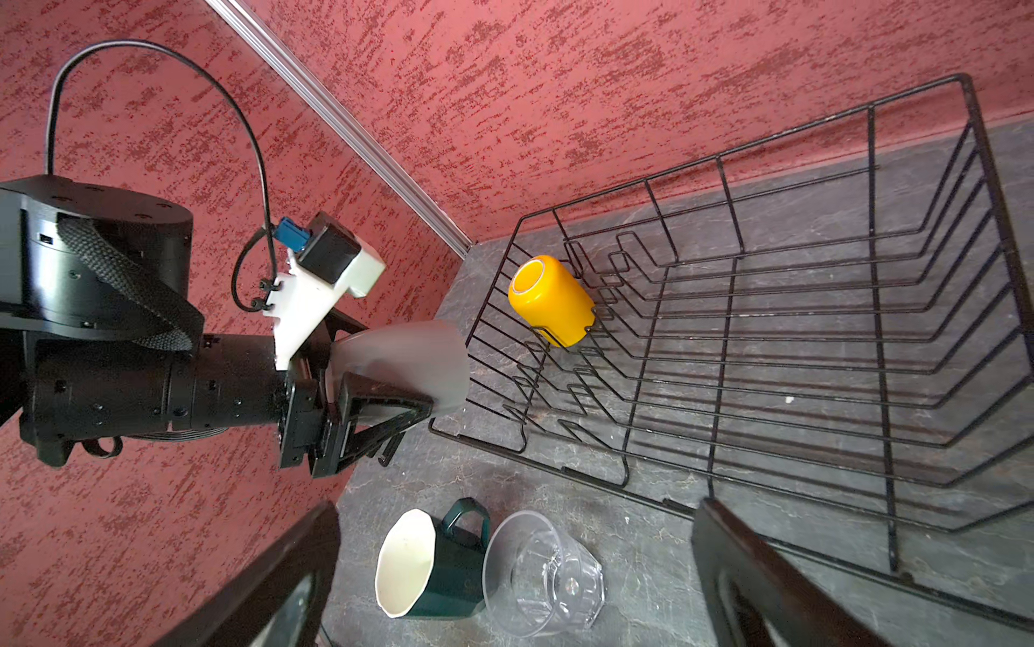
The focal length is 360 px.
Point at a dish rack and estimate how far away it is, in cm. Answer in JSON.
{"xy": [802, 360], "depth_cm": 33.7}
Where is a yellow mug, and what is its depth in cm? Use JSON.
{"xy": [551, 300], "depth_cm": 43.7}
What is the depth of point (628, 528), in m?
0.353
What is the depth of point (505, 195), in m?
0.741
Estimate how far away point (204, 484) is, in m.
0.596
